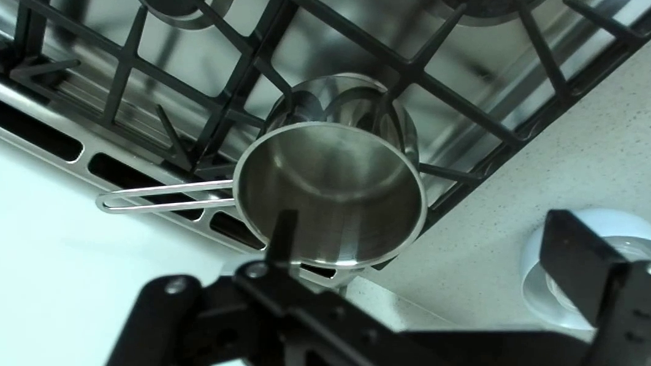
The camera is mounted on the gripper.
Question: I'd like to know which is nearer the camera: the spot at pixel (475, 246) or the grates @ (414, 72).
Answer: the grates @ (414, 72)

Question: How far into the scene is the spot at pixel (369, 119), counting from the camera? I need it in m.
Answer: 0.373 m

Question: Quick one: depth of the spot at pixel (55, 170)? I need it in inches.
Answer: 21.4 in

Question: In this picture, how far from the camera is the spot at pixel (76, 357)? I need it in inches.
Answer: 18.2 in

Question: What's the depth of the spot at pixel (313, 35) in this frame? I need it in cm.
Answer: 44.4 cm

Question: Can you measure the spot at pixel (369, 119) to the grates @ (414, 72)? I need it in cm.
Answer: 7.5 cm

